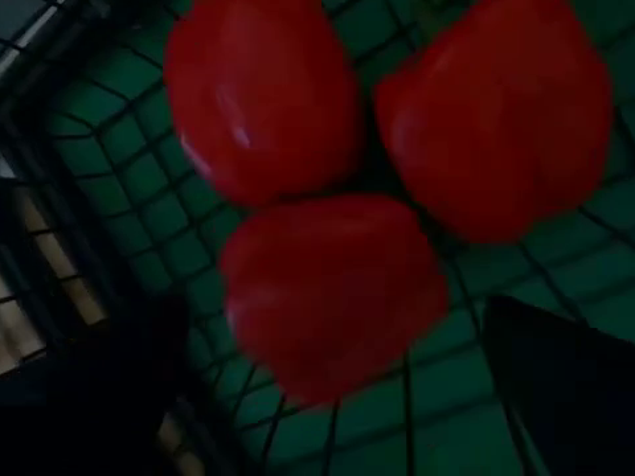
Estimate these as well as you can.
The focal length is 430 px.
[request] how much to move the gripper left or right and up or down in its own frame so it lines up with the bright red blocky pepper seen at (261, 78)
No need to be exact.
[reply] left 0.02 m and up 0.06 m
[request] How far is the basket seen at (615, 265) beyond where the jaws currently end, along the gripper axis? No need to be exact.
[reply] 0.07 m
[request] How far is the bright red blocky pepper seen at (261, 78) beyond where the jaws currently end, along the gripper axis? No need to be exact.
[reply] 0.05 m
